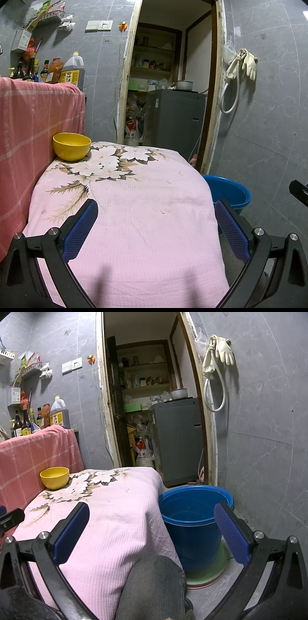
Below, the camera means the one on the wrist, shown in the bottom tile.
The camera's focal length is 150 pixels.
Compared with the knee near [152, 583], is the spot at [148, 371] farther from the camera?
yes
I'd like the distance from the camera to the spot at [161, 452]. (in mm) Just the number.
1365
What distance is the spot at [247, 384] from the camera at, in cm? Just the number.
58.3
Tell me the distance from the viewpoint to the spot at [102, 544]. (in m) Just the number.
0.240
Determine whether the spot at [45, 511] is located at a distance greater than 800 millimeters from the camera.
no
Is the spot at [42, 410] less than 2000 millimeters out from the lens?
yes
